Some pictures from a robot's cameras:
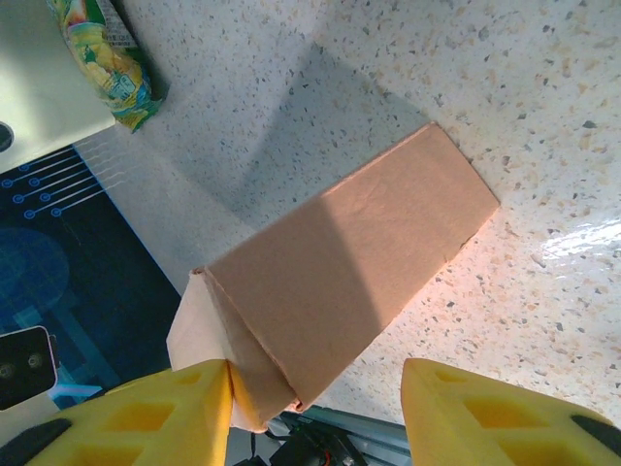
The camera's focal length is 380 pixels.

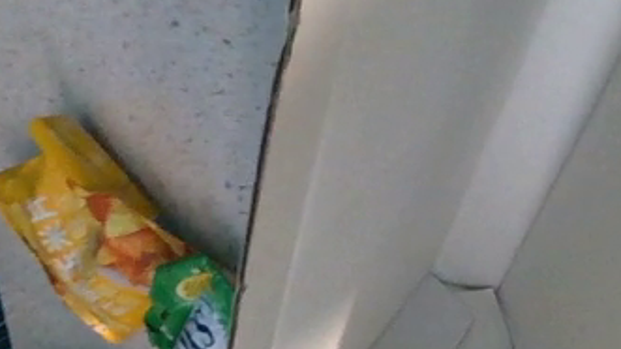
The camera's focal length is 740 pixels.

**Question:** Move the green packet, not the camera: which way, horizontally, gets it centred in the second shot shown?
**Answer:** right

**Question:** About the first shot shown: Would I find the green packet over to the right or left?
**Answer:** left

